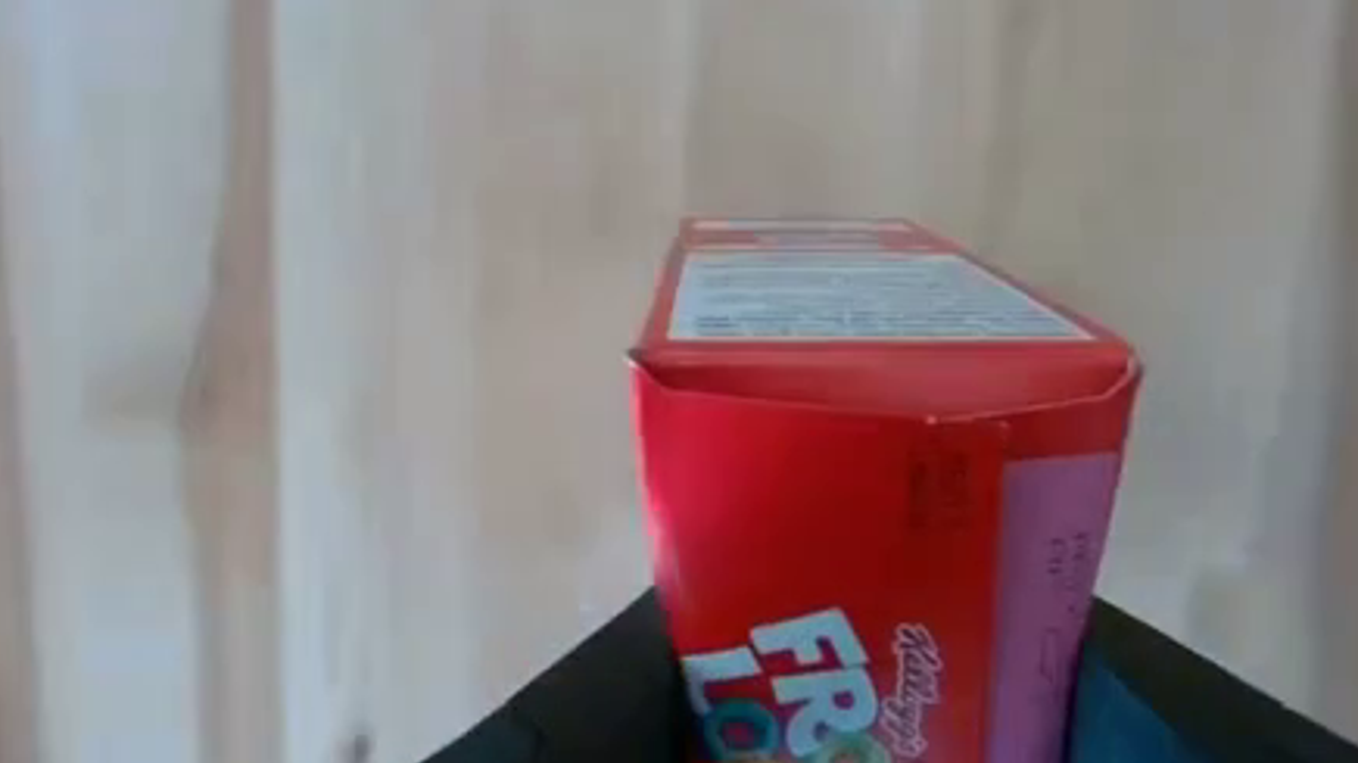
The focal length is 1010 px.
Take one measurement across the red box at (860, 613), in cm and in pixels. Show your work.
True size ~ 3.5 cm
Edge pixels: (668, 613), (1082, 613)
Apparent size = 1082 - 668 = 414 px
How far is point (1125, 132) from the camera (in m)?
0.212
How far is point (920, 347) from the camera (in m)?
0.079
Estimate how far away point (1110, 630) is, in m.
0.091
